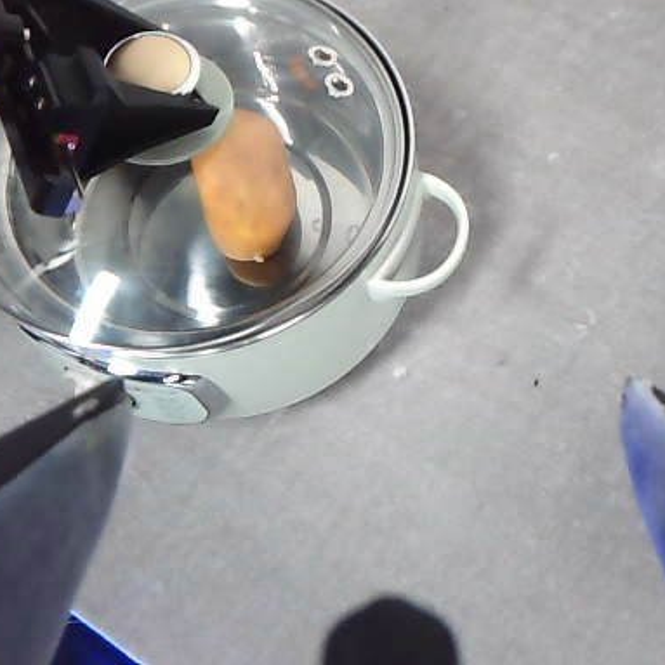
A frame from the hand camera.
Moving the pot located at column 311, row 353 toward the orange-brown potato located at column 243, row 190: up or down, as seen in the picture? Up
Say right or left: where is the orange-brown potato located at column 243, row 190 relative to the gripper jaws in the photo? Left
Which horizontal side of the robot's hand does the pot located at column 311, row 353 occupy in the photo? Left
